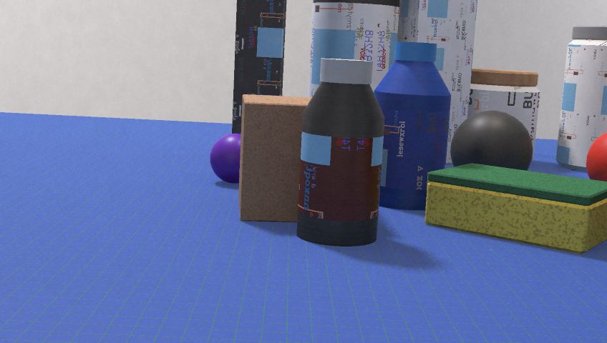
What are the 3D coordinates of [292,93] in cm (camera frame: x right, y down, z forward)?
(-5.5, -38.8, 393.1)

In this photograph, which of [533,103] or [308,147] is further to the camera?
[533,103]

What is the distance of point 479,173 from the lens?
515 mm

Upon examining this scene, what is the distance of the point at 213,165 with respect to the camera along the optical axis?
618 mm

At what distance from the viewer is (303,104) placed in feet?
1.607

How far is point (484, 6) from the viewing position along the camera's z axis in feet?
13.188

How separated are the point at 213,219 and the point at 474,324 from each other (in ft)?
0.705

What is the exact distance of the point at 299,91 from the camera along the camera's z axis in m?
3.959

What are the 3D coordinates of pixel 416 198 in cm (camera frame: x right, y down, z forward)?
(8.0, 1.9, 55.7)

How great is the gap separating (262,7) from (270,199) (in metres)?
0.277

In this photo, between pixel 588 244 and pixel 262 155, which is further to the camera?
pixel 262 155

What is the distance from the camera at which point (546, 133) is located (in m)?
3.791

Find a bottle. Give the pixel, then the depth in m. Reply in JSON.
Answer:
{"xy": [412, 125], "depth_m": 0.549}

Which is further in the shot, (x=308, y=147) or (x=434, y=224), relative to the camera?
(x=434, y=224)

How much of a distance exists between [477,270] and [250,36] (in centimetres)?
38.3

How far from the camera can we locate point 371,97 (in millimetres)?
447

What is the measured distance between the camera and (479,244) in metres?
0.469

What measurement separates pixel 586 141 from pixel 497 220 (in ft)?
1.144
